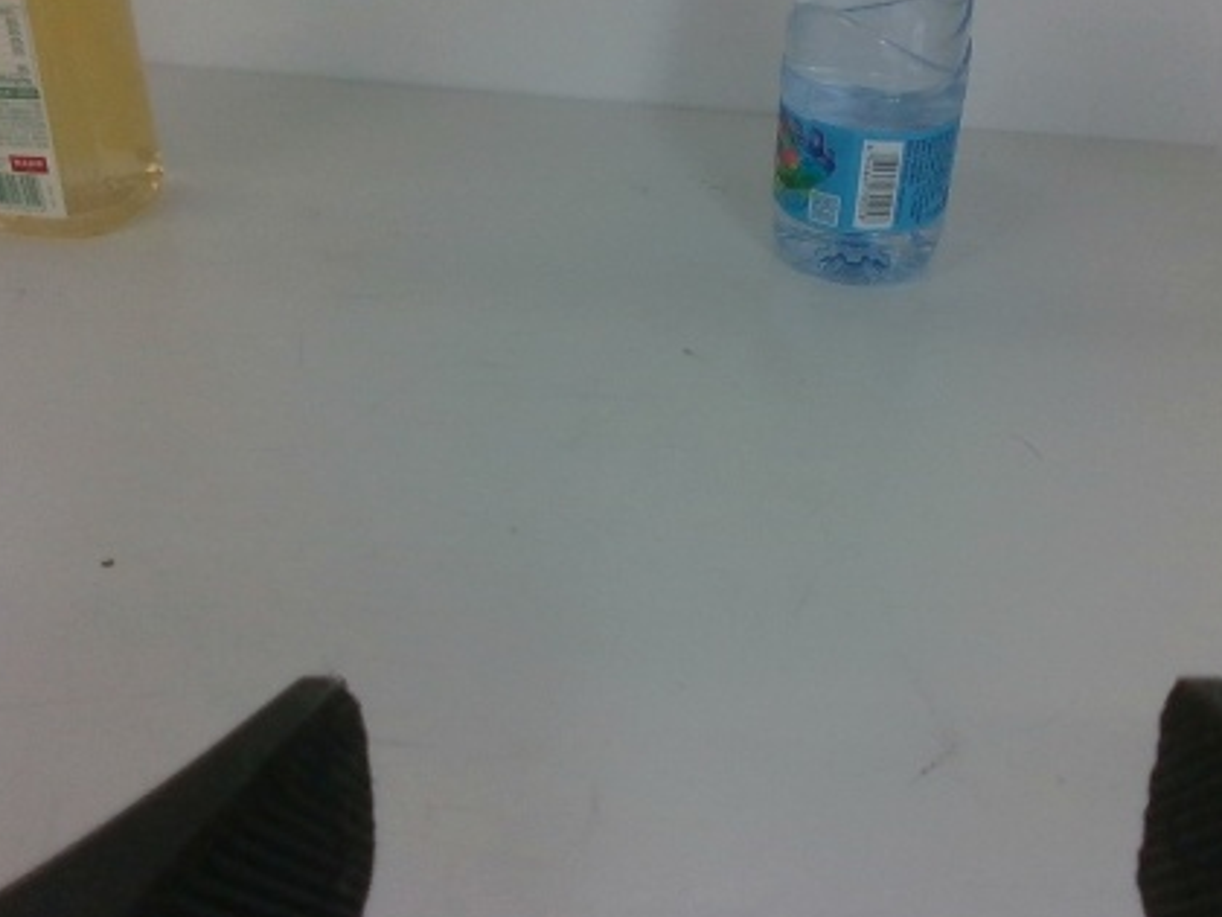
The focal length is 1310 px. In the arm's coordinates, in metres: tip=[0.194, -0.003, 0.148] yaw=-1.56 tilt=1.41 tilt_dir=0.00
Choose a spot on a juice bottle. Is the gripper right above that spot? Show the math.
Juice bottle: pixel (18, 65)
Spot straight below the gripper: below the picture
Offset right in the picture ≈ -0.231 m
Offset up in the picture ≈ 0.349 m
Picture right, in the arm's axes = (cos(yaw), sin(yaw)) = (cos(-1.56), sin(-1.56)) = (0.011, -1.000)
Picture up, in the arm's axes = (-sin(yaw), cos(yaw)) = (1.000, 0.011)
Move = offset right × picture right + offset up × picture up = -0.231 × (0.011, -1.000) + 0.349 × (1.000, 0.011) = (0.346, 0.235) m
Target = tip + move = (0.194, -0.003) + (0.346, 0.235) = (0.540, 0.232) m
Distance to move = √(0.346² + 0.235²) = 0.418 m
Lined up (within 0.02 m)? 0.418 ≥ 0.02, so no
